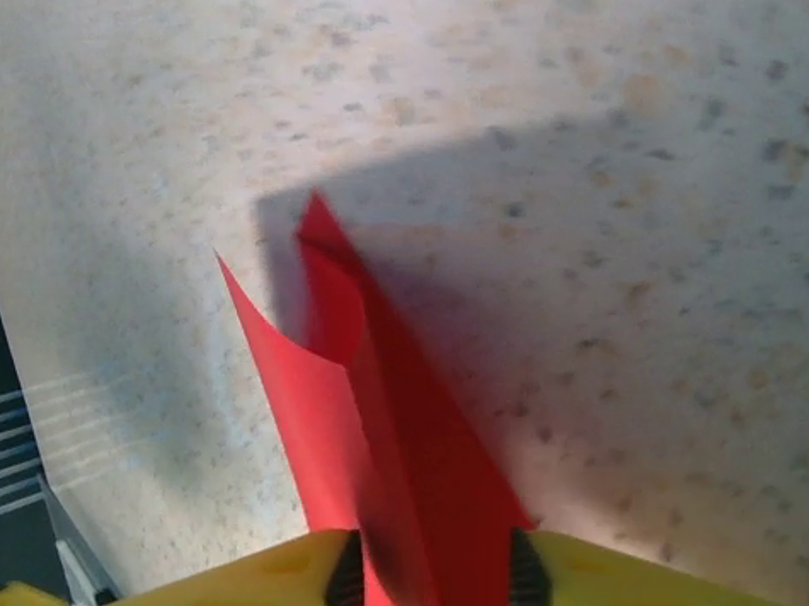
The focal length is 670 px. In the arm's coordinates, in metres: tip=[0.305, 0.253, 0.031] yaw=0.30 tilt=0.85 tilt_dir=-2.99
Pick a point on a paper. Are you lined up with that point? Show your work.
Paper: at (390, 462)
Spot straight below the gripper: (547, 493)
Gap right in the image ≈ -0.027 m
Gap up in the image ≈ -0.001 m
Image right, in the arm's axes = (cos(yaw), sin(yaw)) = (cos(0.30), sin(0.30)) = (0.955, 0.296)
Image up, in the arm's axes = (-sin(yaw), cos(yaw)) = (-0.296, 0.955)
Move = gap right · image right + gap up · image up = -0.027 · (0.955, 0.296) + (-0.001) · (-0.296, 0.955) = (-0.025, -0.009) m
Goal = tip + move = (0.305, 0.253) + (-0.025, -0.009) = (0.280, 0.244) m
Distance to move = √((-0.025)² + (-0.009)²) = 0.027 m
Lined up (within 0.02 m)? 0.027 ≥ 0.02, so no
